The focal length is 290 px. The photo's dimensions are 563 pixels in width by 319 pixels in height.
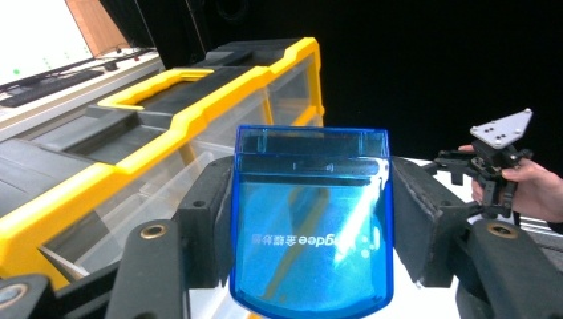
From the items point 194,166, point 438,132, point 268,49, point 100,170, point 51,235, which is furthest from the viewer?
point 438,132

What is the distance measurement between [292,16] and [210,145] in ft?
2.820

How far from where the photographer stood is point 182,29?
52.83 inches

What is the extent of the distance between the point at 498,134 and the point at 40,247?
48.9 centimetres

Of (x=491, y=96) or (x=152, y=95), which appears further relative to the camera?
(x=491, y=96)

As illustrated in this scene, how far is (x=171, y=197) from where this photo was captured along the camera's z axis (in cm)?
20.5

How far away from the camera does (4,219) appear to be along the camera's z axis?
0.146 meters

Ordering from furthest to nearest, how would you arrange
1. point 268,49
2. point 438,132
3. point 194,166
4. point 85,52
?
1. point 85,52
2. point 438,132
3. point 268,49
4. point 194,166

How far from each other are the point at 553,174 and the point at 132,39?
2.139 meters

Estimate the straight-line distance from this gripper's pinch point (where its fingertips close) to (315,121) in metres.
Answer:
0.348

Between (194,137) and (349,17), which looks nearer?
(194,137)

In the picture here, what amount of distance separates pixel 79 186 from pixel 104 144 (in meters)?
0.072

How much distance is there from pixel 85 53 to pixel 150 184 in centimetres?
169.1

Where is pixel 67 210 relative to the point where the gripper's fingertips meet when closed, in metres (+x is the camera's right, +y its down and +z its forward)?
(-0.130, 0.021, 0.047)

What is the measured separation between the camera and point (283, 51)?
0.370 m

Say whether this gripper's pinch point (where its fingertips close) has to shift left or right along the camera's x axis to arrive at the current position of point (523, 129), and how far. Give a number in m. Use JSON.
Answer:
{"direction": "right", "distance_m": 0.312}

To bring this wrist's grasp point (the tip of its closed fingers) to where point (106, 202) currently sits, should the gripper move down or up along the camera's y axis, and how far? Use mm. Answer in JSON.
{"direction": "down", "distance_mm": 21}

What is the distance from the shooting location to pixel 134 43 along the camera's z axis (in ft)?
6.122

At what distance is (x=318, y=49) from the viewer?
41.4 centimetres

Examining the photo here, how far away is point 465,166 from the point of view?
437mm

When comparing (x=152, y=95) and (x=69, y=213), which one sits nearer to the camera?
(x=69, y=213)

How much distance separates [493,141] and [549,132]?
0.551 m

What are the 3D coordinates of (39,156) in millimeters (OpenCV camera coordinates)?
(-177, -3, 209)

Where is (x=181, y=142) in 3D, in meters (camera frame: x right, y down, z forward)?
(-0.078, -0.013, 0.224)

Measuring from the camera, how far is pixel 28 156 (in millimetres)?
211

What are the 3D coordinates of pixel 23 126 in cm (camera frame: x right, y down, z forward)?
(-98.1, -12.4, 108.5)

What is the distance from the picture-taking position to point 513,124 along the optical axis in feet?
1.281
